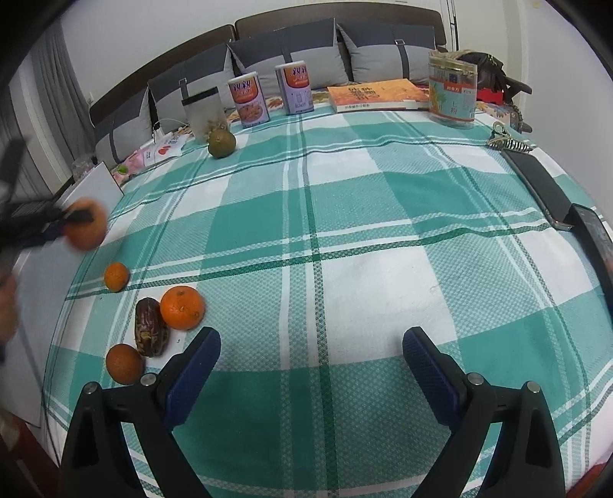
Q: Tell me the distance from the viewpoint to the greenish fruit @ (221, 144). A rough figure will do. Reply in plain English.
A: About 32 cm from the camera.
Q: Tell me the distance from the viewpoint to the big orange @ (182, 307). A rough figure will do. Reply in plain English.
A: About 14 cm from the camera.
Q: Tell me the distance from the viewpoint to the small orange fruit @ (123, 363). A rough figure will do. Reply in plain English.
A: About 12 cm from the camera.
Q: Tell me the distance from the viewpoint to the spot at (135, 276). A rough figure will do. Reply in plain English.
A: About 20 cm from the camera.
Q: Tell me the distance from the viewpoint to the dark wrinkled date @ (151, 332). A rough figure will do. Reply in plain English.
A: About 13 cm from the camera.
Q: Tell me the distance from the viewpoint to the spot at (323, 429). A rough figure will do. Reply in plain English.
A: About 10 cm from the camera.
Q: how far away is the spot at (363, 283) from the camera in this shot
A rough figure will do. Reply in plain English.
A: 15 cm from the camera.
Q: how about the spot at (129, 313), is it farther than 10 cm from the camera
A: yes
